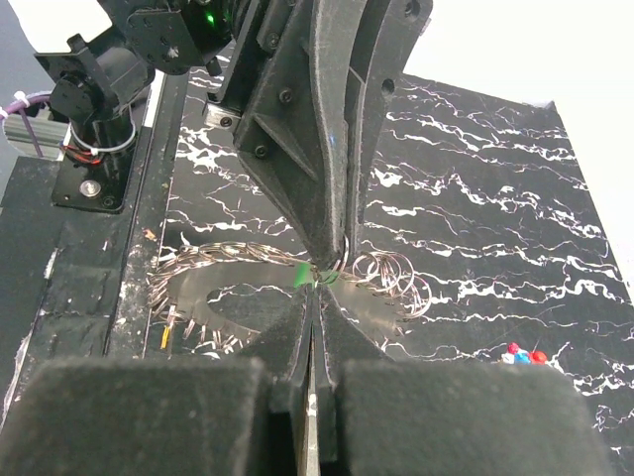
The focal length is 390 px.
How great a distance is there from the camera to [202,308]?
0.397 metres

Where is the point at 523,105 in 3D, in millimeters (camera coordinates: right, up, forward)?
(402, 266, 752)

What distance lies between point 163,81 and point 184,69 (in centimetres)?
29.5

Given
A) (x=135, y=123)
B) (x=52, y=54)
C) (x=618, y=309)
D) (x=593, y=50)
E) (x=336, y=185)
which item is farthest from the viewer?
(x=593, y=50)

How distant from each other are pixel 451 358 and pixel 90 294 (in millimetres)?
407

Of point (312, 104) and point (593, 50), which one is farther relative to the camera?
point (593, 50)

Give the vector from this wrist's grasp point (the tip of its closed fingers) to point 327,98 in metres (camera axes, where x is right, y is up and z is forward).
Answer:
(0.005, 0.076, 0.002)

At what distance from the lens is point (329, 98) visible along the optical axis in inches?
5.98

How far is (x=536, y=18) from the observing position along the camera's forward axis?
643mm

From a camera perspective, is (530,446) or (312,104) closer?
(530,446)

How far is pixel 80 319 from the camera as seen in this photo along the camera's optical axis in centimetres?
37.1

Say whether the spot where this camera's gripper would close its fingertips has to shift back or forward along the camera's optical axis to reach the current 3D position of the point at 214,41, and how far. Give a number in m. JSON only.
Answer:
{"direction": "forward", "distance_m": 0.107}

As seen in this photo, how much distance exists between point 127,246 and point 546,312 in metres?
0.554

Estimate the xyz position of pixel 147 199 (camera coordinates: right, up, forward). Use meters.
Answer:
(-0.198, 0.049, 0.450)

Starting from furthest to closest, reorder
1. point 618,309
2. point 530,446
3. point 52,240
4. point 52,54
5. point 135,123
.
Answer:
1. point 618,309
2. point 135,123
3. point 52,240
4. point 52,54
5. point 530,446

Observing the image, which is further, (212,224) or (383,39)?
(212,224)

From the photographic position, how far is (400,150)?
0.594 meters

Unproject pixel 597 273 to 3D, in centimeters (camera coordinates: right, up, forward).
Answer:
(44.8, -5.0, 61.4)

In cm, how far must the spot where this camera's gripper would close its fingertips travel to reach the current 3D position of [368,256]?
35.2

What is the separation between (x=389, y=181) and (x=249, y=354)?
19.94 inches

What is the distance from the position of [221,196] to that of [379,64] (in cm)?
33.8

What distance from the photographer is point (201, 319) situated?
396 mm

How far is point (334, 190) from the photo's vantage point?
152 millimetres

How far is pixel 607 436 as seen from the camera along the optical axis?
1.605 feet

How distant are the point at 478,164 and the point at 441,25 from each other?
244mm

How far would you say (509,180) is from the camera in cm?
64.3

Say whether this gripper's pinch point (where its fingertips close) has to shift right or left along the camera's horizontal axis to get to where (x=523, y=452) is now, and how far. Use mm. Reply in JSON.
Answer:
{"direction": "right", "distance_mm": 17}
